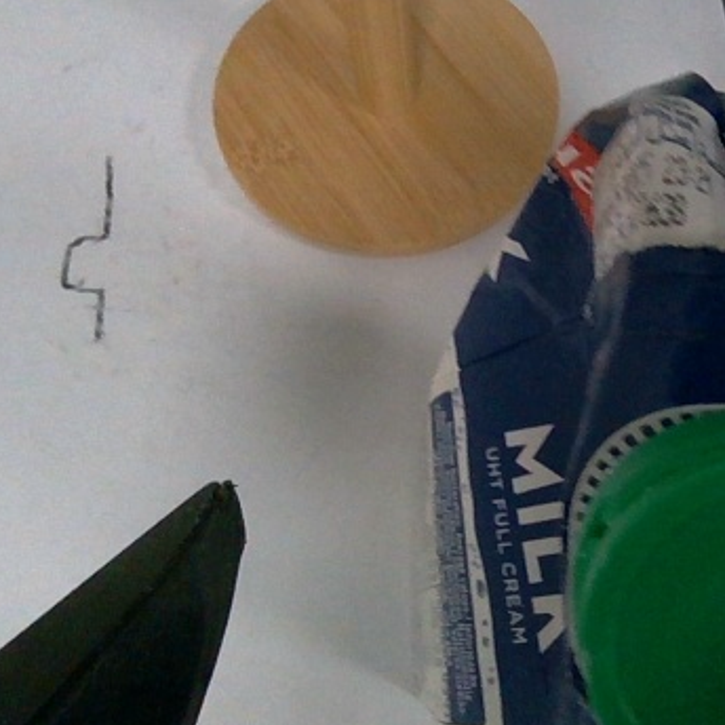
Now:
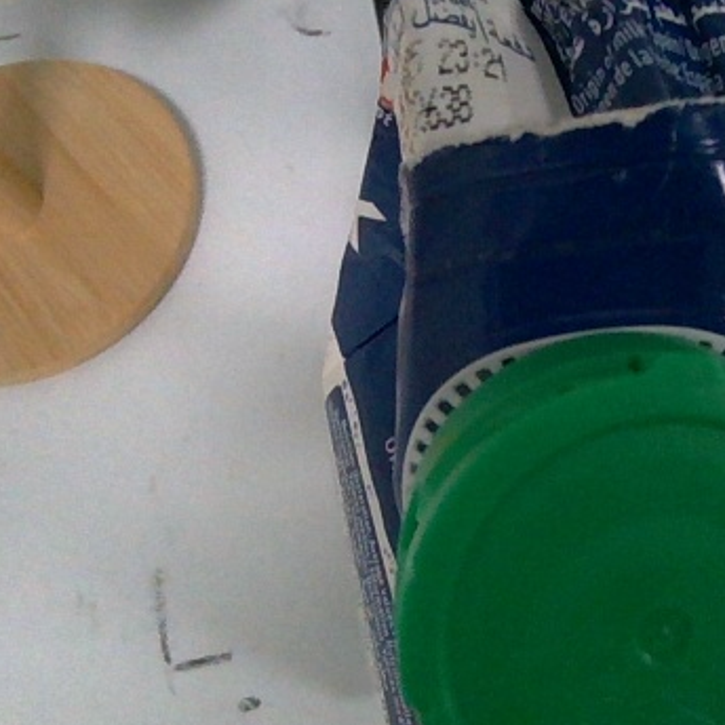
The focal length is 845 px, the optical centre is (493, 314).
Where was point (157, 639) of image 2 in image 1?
hidden
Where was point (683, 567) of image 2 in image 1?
on the gripper
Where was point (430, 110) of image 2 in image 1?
moved
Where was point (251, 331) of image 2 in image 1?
hidden
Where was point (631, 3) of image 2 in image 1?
moved
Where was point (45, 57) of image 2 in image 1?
out of view
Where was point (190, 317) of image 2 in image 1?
hidden
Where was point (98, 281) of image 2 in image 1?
[472, 173]
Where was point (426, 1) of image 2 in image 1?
moved
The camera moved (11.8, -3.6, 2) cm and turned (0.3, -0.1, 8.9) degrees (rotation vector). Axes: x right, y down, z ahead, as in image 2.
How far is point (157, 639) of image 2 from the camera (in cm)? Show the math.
Same point in image 1: hidden, so can't triangulate
Depth ≈ 25.0 cm
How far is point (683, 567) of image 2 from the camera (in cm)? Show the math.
Same point in image 1: it moves with the camera, so can't triangulate
Depth ≈ 5.7 cm
